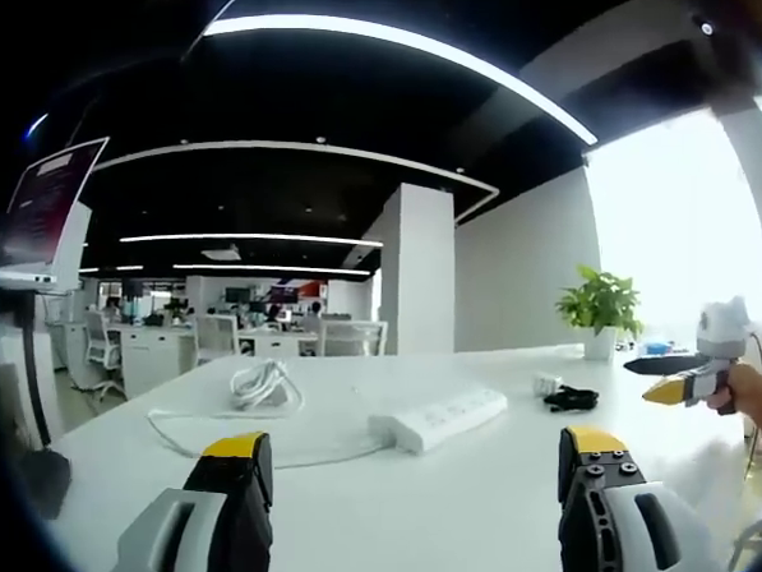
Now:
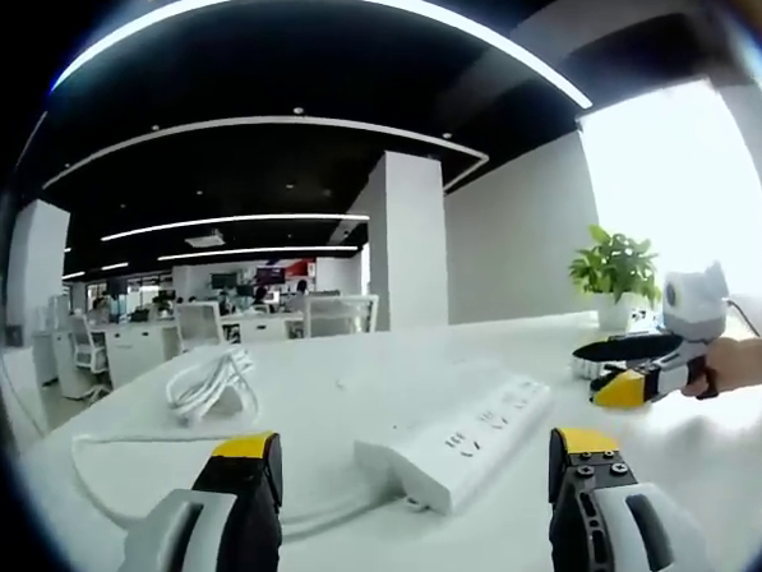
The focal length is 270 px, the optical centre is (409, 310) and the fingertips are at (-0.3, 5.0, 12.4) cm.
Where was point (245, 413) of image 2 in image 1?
[290, 403]
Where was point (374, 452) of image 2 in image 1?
[382, 418]
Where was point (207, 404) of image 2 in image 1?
[263, 395]
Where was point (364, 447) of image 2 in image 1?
[375, 419]
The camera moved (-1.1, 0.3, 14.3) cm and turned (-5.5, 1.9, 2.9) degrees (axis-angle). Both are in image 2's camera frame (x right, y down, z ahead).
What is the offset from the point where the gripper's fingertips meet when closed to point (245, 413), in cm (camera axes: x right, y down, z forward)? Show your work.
Match in image 1: (290, 403)
Lens distortion: too large to triangulate
Depth by eye: about 25.6 cm
Right of the camera: about -19.0 cm
Down from the camera: about 11.9 cm
Offset = (right, down, depth) - fingertips = (-19.0, 11.9, 25.6) - (-0.3, 5.0, 12.4) = (-18.7, 6.9, 13.2) cm
If I closed now, would that point be between the fingertips? no
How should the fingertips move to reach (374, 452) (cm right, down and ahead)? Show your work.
Match in image 1: (382, 418)
Lens distortion: noticeable, but triangulation still works here
Without the rotation = (382, 418) rotated by (5.5, -1.9, -2.9) degrees = (379, 391)
Disparity in y = 391 - 452 = -61 px
Pixels from centre = 391 - 310 = 81 px
Depth = (focal length * move down - pixels from centre * move ahead) / disparity = (270 * 0.3 - 81 * 14.3) / (-61) = (81 - 1158.3) / (-61) = -1077.3 / (-61) = 17.7 cm
Right of the camera: about -2.5 cm
Down from the camera: about 10.4 cm
Offset = (right, down, depth) - fingertips = (-2.5, 10.4, 17.7) - (-0.3, 5.0, 12.4) = (-2.2, 5.4, 5.3) cm
If I closed now, would that point be between the fingertips? no
